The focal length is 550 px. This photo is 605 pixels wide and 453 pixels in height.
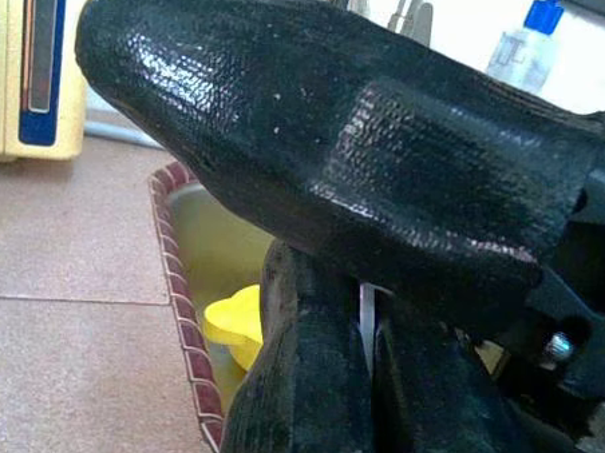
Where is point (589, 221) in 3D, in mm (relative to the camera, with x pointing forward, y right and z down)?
(62, 34, -1)

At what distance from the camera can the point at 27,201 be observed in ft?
0.985

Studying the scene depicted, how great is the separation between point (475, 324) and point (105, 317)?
0.208 metres

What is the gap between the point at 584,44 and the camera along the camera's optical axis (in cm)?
54.9

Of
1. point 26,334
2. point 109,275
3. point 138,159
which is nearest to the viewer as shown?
point 26,334

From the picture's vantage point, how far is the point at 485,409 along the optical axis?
0.194 feet

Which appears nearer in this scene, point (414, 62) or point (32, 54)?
point (414, 62)

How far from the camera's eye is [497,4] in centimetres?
52.8

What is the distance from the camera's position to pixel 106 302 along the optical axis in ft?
0.813

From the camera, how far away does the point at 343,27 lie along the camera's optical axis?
0.064m

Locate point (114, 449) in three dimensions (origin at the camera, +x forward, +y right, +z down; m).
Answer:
(0.181, -0.064, 0.076)

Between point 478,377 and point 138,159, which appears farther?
point 138,159

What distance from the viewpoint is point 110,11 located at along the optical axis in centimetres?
6.7

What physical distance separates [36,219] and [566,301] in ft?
0.933

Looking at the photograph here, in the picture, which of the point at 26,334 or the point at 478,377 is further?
the point at 26,334

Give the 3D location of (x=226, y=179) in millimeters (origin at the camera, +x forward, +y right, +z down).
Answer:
(67, -9, -6)

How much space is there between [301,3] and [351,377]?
4.5 centimetres

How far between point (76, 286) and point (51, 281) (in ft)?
0.037

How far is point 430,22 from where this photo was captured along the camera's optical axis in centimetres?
46.4

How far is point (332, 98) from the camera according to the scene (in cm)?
6.1

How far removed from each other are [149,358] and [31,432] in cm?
5.5

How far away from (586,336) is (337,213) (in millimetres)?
35

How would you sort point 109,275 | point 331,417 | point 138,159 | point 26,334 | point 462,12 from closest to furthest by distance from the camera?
point 331,417 < point 26,334 < point 109,275 < point 138,159 < point 462,12
